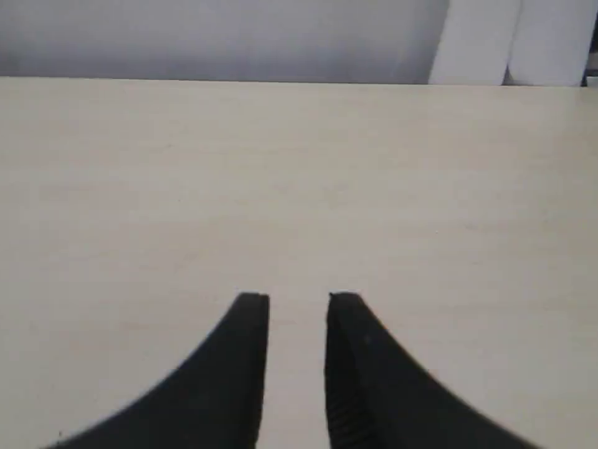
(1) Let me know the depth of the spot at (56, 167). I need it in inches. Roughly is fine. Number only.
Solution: 19
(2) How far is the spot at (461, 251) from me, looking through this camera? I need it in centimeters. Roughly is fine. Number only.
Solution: 43
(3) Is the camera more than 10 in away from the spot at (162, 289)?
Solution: yes
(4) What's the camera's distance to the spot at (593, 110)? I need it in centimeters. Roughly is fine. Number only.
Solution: 70
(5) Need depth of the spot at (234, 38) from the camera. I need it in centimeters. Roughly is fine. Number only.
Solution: 68
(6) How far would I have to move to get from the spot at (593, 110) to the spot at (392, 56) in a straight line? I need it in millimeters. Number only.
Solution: 256
